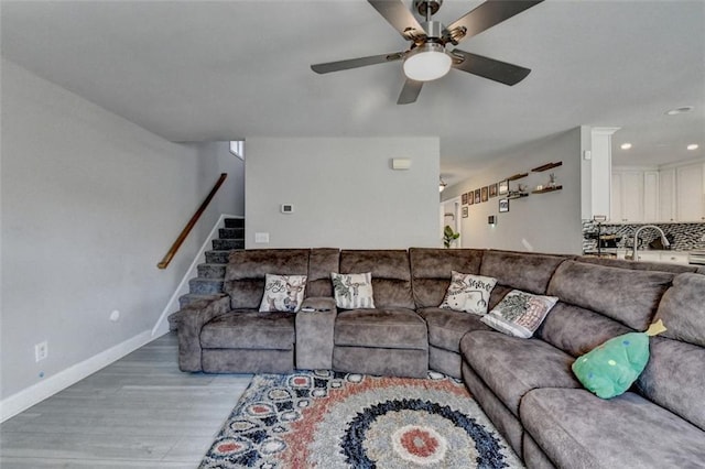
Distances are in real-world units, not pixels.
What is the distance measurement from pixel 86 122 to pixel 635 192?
835cm

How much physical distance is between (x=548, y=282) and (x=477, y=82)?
165cm

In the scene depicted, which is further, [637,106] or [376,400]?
[637,106]

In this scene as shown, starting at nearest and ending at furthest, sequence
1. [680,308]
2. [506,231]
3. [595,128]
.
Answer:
[680,308] → [595,128] → [506,231]

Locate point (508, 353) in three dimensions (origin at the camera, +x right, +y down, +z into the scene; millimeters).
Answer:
(934, 717, 1817)

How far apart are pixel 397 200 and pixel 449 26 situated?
2.53 m

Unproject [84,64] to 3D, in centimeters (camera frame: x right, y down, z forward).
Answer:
(-185, -118, 209)

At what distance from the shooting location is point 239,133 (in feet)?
12.0

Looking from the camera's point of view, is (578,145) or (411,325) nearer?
(411,325)

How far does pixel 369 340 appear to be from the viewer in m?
2.41

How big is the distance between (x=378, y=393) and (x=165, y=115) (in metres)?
3.19

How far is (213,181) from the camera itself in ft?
15.9

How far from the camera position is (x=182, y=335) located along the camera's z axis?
2.43m

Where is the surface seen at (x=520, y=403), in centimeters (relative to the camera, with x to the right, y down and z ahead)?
(82, 83, 148)

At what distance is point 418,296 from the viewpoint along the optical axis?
2951 millimetres

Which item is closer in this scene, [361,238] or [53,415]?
[53,415]

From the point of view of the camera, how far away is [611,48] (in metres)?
1.94

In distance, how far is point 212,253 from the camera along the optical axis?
4.44 m

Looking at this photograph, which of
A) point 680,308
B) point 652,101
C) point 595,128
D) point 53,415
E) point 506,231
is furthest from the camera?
point 506,231

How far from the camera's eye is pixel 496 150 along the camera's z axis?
451 centimetres

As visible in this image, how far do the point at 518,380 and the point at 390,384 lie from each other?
0.99 metres

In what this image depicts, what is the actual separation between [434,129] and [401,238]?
1363mm

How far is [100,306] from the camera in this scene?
2729mm
